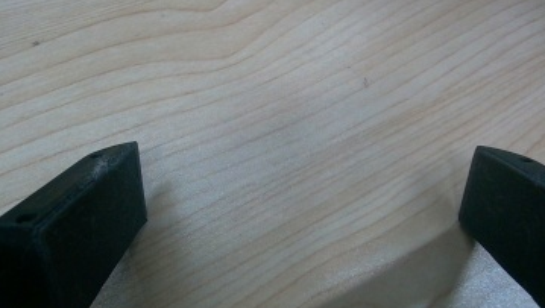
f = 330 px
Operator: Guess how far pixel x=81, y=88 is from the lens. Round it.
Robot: 11 cm, roughly.
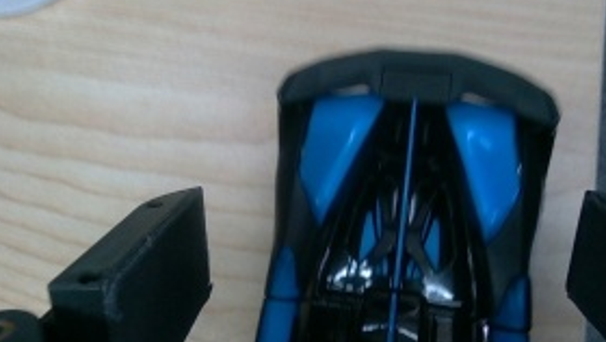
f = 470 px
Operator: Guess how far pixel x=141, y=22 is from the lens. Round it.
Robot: 18 cm, roughly.
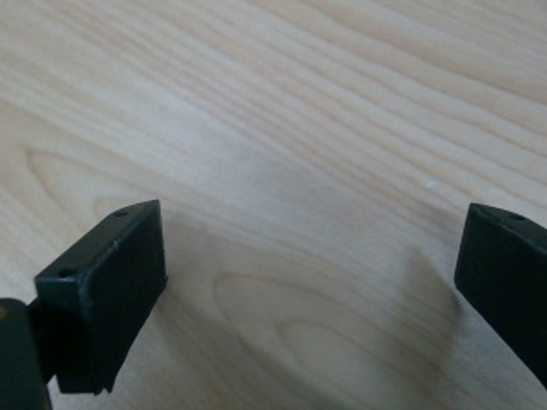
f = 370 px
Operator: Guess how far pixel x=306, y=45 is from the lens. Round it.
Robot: 14 cm, roughly.
